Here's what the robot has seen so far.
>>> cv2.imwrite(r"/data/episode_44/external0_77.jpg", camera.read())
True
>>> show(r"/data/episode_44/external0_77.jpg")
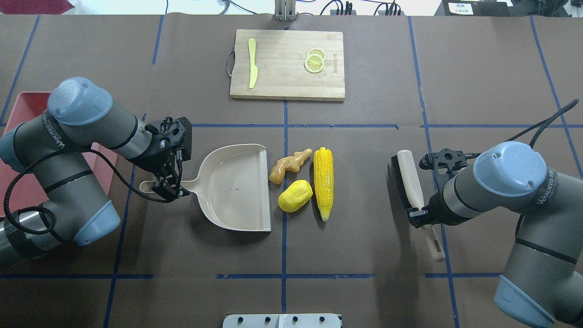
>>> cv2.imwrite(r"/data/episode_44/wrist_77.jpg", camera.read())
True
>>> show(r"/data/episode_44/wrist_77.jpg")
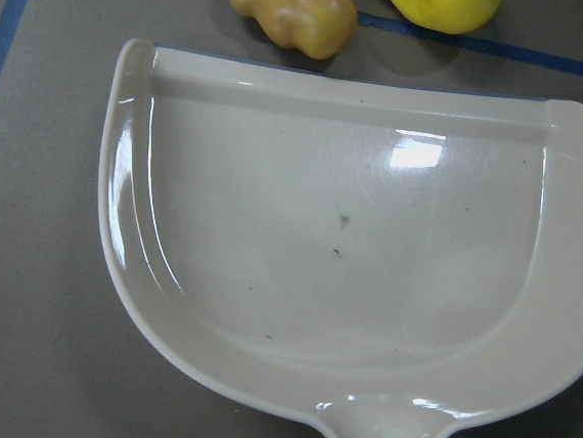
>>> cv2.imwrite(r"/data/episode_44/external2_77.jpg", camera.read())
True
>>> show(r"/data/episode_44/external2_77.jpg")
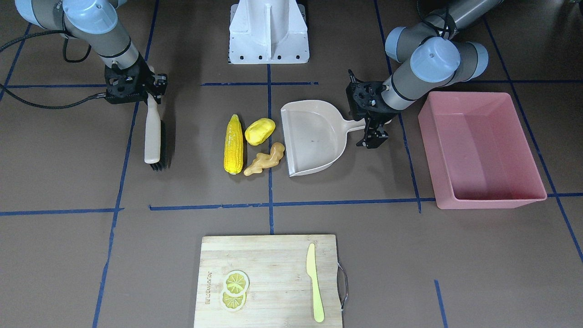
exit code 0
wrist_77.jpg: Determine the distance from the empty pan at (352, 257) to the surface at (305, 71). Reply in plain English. The actual distance between the empty pan at (352, 257) and the surface at (305, 71) is close to 102 mm.
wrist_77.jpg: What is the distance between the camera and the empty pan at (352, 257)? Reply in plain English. Looking through the camera, the empty pan at (352, 257) is about 231 mm away.
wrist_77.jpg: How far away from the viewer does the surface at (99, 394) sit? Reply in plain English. The estimated depth of the surface at (99, 394) from the camera is 204 mm.
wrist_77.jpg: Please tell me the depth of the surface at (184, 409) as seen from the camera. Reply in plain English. The scene depth at the surface at (184, 409) is 206 mm.
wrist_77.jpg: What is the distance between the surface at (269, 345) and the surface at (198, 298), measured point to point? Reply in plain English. The surface at (269, 345) and the surface at (198, 298) are 39 mm apart.
